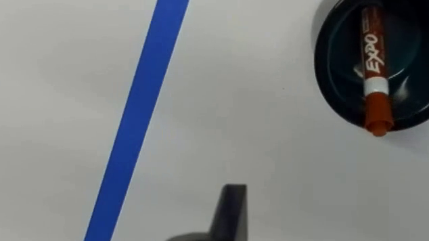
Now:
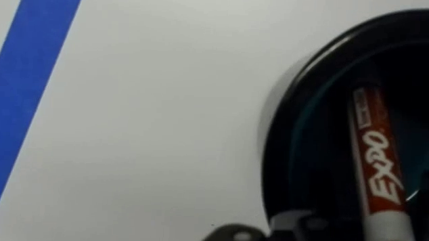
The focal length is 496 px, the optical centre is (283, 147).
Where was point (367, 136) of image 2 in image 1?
[366, 37]
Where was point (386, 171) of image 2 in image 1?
[374, 56]
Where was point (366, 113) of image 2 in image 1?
[367, 23]
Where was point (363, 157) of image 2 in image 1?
[364, 49]
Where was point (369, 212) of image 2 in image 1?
[365, 77]
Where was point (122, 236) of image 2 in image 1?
[231, 96]
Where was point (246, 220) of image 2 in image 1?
[302, 85]
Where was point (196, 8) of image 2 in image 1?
out of view
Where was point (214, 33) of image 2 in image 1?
out of view
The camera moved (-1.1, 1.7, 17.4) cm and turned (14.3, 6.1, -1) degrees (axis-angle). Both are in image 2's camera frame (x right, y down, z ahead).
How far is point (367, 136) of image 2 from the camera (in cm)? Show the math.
Same point in image 1: (366, 37)
Lens distortion: small
Without the rotation = (366, 37) rotated by (-14.3, -6.1, 1) degrees = (312, 164)
Disparity in x = 312 - 367 = -55 px
Pixels from centre = 312 - 283 = 29 px
Depth = (focal length × move right - pixels from centre × move ahead) / disparity = (496 × (-1.1) - 29 × 17.4) / (-55) = (-545.6 - 504.6) / (-55) = -1050.2 / (-55) = 19.1 cm
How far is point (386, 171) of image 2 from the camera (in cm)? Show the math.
Same point in image 1: (374, 56)
Lens distortion: small
Without the rotation = (374, 56) rotated by (-14.3, -6.1, 1) degrees = (320, 182)
Disparity in x = 320 - 386 = -66 px
Pixels from centre = 320 - 283 = 37 px
Depth = (focal length × move right - pixels from centre × move ahead) / disparity = (496 × (-1.1) - 37 × 17.4) / (-66) = (-545.6 - 643.8) / (-66) = -1189.4 / (-66) = 18.0 cm
